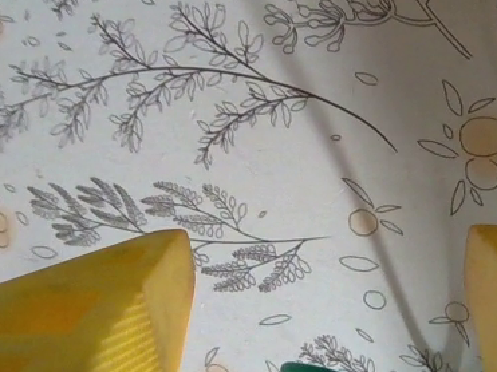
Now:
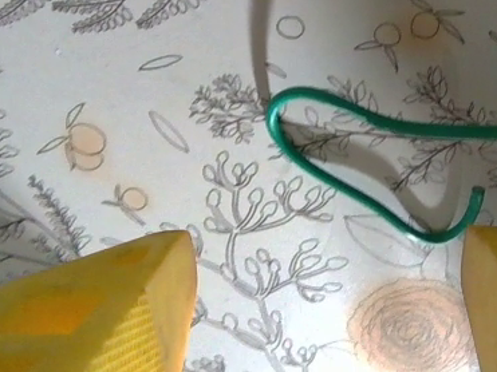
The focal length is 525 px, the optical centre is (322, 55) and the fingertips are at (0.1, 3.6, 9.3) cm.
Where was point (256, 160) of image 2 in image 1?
out of view
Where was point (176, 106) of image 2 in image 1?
[286, 358]
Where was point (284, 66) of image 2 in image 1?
[371, 332]
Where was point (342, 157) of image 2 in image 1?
out of view
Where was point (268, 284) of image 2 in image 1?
out of view
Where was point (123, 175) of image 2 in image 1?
out of view
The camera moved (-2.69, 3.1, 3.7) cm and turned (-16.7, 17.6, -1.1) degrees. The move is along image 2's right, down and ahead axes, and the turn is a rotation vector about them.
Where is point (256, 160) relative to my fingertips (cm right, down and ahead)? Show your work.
Match in image 1: out of view, so can't triangulate
Estimated depth: about 13.5 cm
Right of the camera = (x - centre x) * depth / focal length = (256 - 322) * 13.5 / 525 = -1.7 cm
Down from the camera = (y - centre y) * depth / focal length = (160 - 55) * 13.5 / 525 = 2.7 cm
From the fingertips = (right, down, depth) - fingertips = (-1.7, 2.7, 13.5) - (0.1, 3.6, 9.3) = (-1.8, -0.9, 4.2) cm
If I closed now, would that point be between the fingertips? no
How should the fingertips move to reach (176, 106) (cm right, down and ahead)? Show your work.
Match in image 1: (286, 358)
Lens distortion: small
Without the rotation = (286, 358) rotated by (16.7, -17.6, 1.1) degrees = (124, 189)
Disparity in y = 189 - 106 = 83 px
Pixels from centre = 189 - 55 = 134 px
Depth = (focal length * move down - pixels from centre * move ahead) / disparity = (525 * 3.1 - 134 * 3.7) / 83 = (1627.5 - 495.8) / 83 = 1131.7 / 83 = 13.6 cm
Right of the camera = (x - centre x) * depth / focal length = (176 - 322) * 13.6 / 525 = -3.8 cm
Down from the camera = (y - centre y) * depth / focal length = (106 - 55) * 13.6 / 525 = 1.3 cm
From the fingertips = (right, down, depth) - fingertips = (-3.8, 1.3, 13.6) - (0.1, 3.6, 9.3) = (-3.9, -2.3, 4.3) cm
If I closed now, would that point be between the fingertips? no
